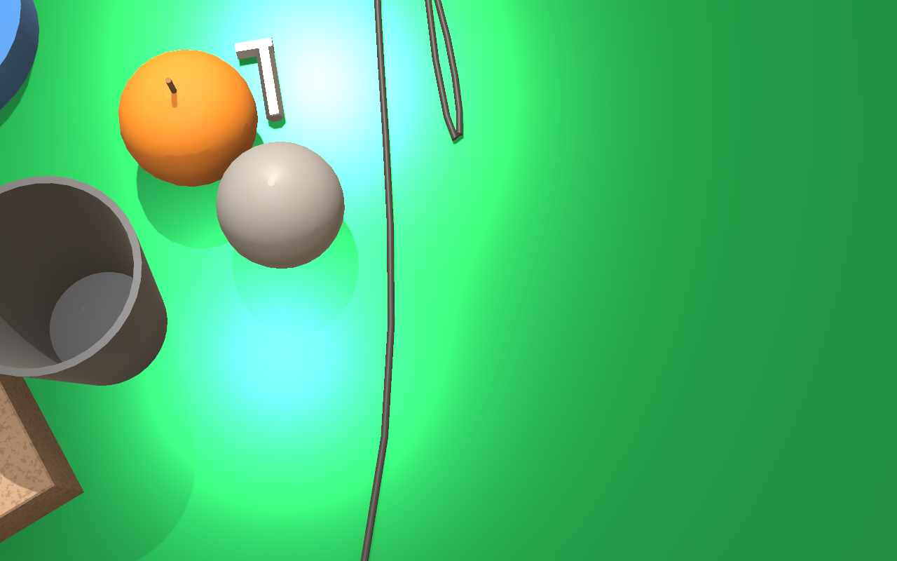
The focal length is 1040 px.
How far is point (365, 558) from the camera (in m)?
0.451
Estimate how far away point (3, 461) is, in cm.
42.6
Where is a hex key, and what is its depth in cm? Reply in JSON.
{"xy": [265, 74], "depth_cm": 50.8}
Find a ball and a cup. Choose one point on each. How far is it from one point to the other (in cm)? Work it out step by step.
Ball: pixel (280, 205), depth ≈ 44.0 cm
Cup: pixel (73, 286), depth ≈ 48.2 cm
Offset in the image plane ≈ 10.8 cm
Depth offset = 48.2 - 44.0 = 4.2 cm
Distance = sqrt(offset in the image plane^2 + depth offset^2) = sqrt(10.8^2 + 4.2^2) = 11.6 cm
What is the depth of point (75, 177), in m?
0.501
